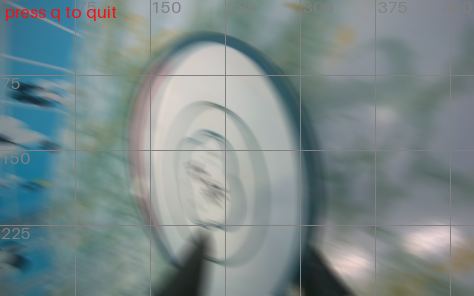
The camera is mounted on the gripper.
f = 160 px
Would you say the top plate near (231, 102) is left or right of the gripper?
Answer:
left
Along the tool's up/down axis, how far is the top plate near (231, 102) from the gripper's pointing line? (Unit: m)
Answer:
0.060 m up
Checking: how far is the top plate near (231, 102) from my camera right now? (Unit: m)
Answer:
about 0.111 m
